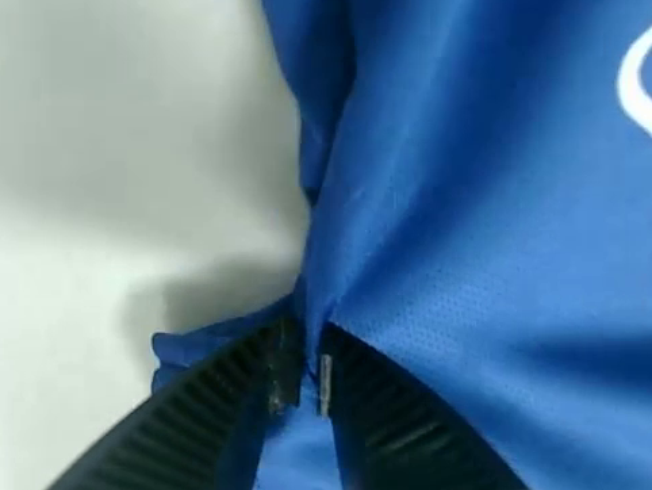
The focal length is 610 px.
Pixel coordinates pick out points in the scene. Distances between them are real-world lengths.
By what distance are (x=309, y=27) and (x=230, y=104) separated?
0.070ft

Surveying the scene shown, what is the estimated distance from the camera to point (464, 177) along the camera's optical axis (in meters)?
0.123

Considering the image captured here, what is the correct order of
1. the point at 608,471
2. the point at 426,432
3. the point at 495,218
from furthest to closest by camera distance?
1. the point at 608,471
2. the point at 495,218
3. the point at 426,432

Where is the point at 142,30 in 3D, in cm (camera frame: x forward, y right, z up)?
(11.3, -3.4, 3.9)

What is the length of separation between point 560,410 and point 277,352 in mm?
70

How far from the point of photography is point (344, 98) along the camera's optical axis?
115 mm

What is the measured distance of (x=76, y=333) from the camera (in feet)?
0.469

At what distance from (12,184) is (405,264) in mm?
83

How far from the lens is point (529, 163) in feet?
0.397

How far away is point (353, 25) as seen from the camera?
10.9 centimetres

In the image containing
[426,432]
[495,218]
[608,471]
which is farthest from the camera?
[608,471]

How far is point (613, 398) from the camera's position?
0.142m

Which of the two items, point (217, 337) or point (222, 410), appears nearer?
point (222, 410)

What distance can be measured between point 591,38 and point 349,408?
80 mm

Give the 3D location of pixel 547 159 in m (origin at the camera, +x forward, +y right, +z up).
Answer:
(0.121, 0.044, 0.017)

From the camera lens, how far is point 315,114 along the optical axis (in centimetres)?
11.6

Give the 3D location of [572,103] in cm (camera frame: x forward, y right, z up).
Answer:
(11.7, 4.7, 2.7)

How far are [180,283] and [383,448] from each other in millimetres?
64

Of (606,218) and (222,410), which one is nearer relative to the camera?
(222,410)

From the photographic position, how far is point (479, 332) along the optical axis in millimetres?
133

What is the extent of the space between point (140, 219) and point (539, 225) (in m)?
0.083

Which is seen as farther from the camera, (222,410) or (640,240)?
(640,240)

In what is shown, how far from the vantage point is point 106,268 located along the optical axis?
135 millimetres
